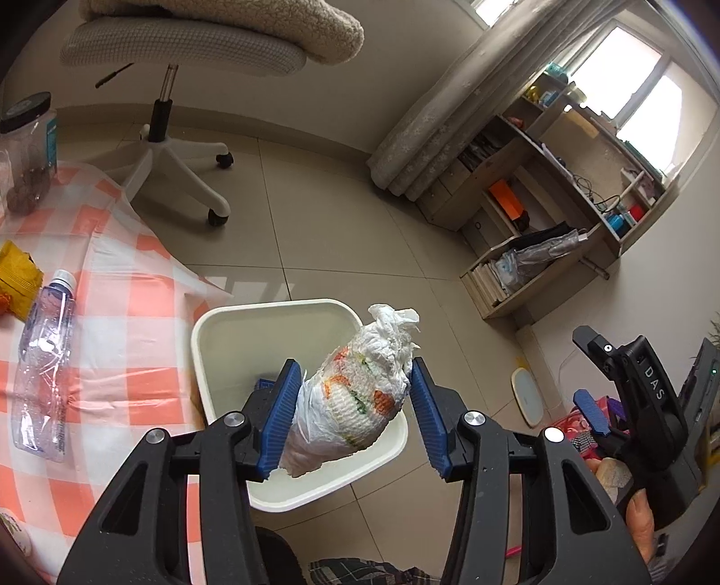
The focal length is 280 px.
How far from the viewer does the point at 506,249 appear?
110.4cm

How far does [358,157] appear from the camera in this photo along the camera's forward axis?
1.333m

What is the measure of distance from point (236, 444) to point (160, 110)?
755 mm

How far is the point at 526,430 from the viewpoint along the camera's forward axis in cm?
88.9

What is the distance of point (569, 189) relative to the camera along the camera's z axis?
929mm

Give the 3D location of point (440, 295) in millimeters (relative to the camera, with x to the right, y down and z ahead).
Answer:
(344, -9, 1072)

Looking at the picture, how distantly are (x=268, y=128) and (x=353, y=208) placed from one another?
550 millimetres

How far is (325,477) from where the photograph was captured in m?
0.271

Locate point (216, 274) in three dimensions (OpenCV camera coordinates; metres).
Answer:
(-0.328, -0.056, 0.600)

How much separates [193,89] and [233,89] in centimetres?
17.1

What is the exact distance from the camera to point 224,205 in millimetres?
620

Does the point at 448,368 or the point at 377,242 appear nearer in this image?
the point at 448,368

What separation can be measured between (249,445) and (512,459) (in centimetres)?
7.7

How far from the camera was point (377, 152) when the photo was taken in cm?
122.8

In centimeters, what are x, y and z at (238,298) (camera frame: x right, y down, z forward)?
(-26.6, 0.0, 60.0)

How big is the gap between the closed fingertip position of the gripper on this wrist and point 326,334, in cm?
27.6

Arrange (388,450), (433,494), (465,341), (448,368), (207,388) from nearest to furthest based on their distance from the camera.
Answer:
(207,388), (388,450), (433,494), (448,368), (465,341)

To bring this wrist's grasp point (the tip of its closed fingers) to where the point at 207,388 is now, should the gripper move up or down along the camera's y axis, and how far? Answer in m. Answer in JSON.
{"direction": "down", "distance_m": 0.052}

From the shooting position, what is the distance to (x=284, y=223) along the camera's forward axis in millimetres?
823

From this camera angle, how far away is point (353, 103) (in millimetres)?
1065

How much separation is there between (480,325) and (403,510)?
0.853 m

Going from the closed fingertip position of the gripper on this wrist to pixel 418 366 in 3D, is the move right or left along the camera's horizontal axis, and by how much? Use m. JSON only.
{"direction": "right", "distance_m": 0.027}

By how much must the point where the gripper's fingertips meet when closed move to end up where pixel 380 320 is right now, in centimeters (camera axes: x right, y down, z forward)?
(1.1, -2.5, -1.4)

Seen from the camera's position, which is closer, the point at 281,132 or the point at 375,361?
the point at 375,361

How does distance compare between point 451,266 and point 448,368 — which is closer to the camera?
point 448,368

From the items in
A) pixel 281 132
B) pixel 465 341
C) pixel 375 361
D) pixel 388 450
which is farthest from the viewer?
pixel 281 132

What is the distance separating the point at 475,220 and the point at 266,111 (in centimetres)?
134.1
